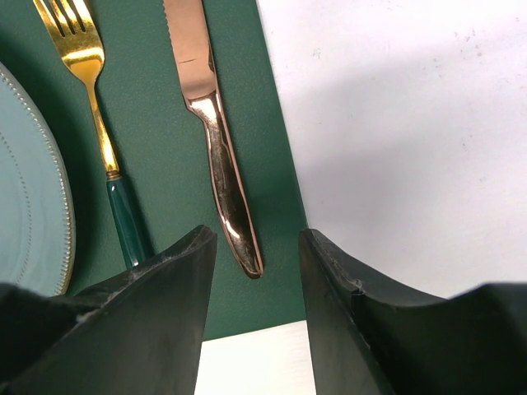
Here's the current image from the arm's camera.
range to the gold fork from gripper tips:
13.8 cm.
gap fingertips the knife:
11.4 cm.
